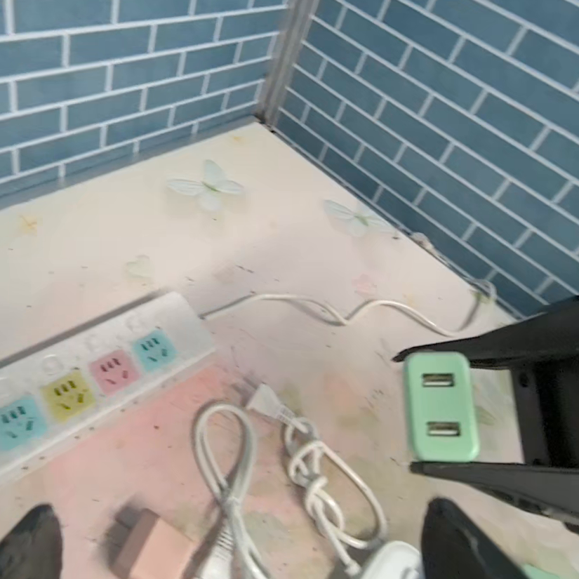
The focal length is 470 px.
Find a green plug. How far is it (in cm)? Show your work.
Pixel: (441, 415)
Edges: (407, 409), (473, 405)
Size in pixels = sqrt((473 - 407)^2 + (409 - 405)^2) = 66 px
Real size: about 2.7 cm
Distance = focal length * real size / size in pixels = 470 * 2.7 / 66 = 19.2 cm
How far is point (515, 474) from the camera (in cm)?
19.3
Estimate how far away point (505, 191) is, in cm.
69.1
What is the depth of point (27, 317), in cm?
45.5
